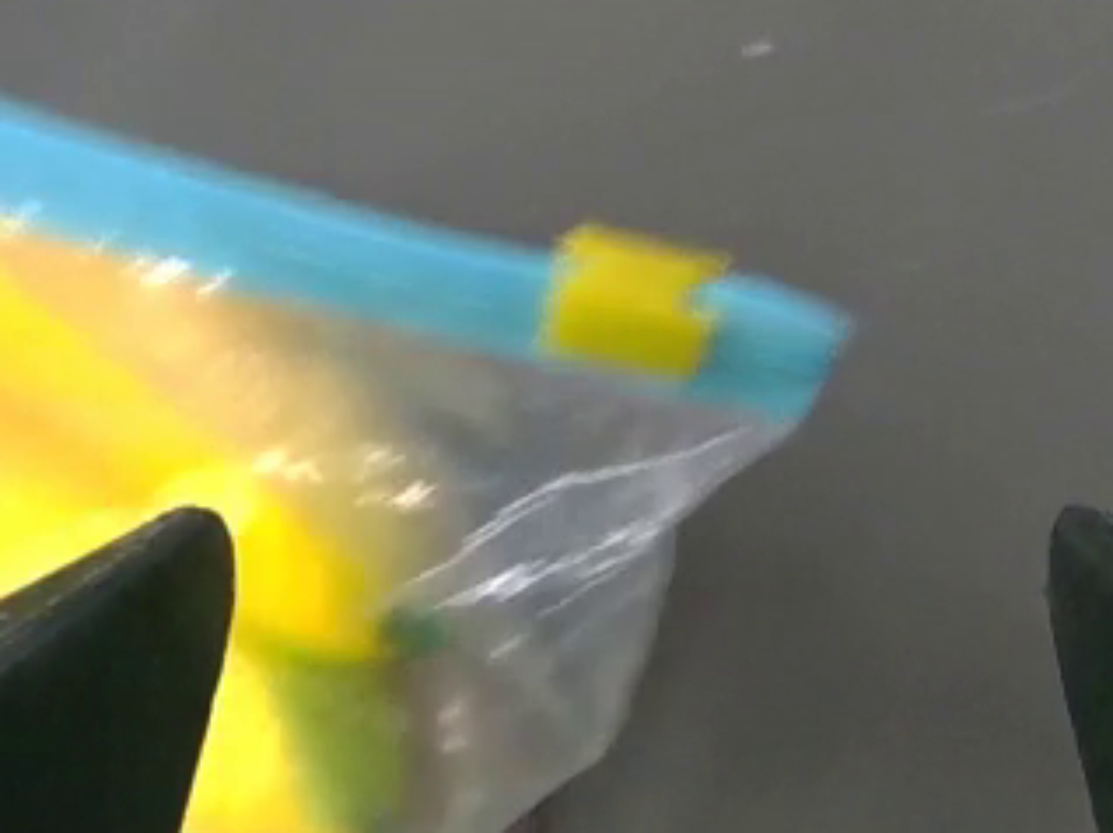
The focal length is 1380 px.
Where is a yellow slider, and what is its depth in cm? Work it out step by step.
Pixel: (631, 299)
Opposite edges: (552, 286), (710, 315)
Apparent size = √((710 − 552)² + (315 − 286)²) = 161 px
Real size ≈ 1.2 cm
Depth = focal length × real size / apparent size = 1380 × 1.2 / 161 = 10.3 cm
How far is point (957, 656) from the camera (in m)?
0.272
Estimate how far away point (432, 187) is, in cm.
37.3
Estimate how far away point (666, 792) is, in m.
0.283
